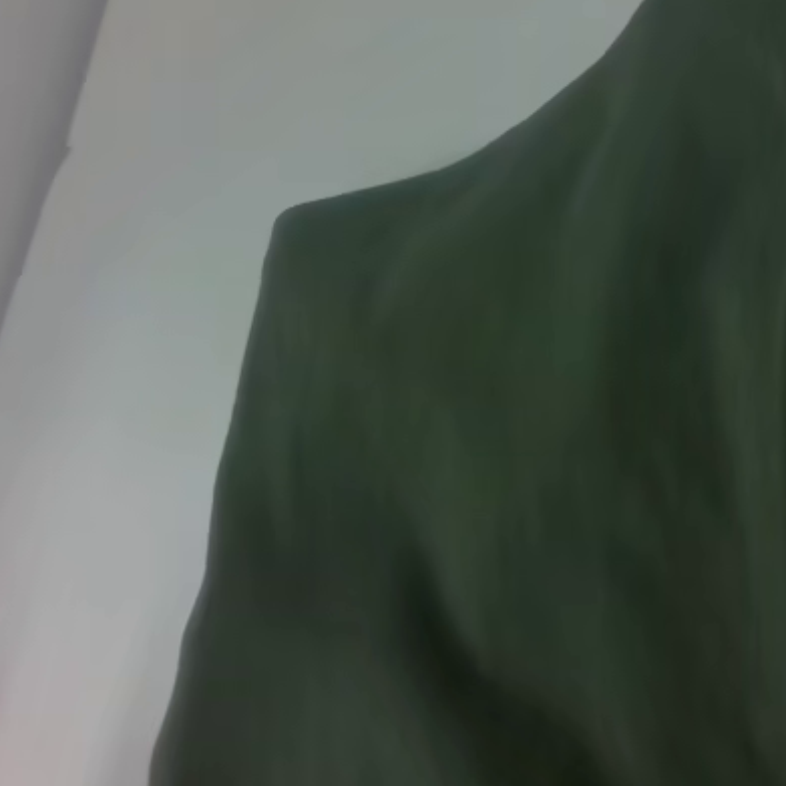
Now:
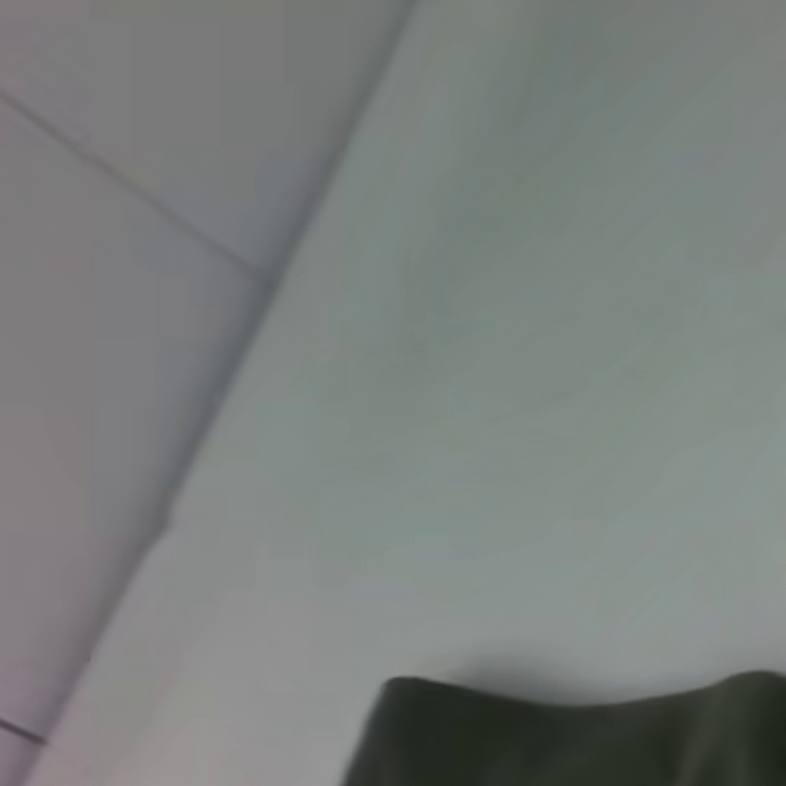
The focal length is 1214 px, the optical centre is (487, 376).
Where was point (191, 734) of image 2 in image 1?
[114, 348]
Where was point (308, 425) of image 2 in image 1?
[193, 14]
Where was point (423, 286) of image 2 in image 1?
out of view
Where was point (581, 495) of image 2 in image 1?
out of view
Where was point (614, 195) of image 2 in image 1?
out of view
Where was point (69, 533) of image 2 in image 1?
out of view
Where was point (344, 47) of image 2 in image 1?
out of view
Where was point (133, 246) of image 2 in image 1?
out of view
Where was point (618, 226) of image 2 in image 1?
out of view
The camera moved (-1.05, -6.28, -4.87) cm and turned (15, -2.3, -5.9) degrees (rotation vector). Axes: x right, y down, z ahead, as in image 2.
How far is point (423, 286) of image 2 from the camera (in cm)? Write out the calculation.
In image 1: out of view, so can't triangulate
Depth by eye: about 74.1 cm
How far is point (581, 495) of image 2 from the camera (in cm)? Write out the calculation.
In image 1: out of view, so can't triangulate
Depth by eye: about 48.4 cm
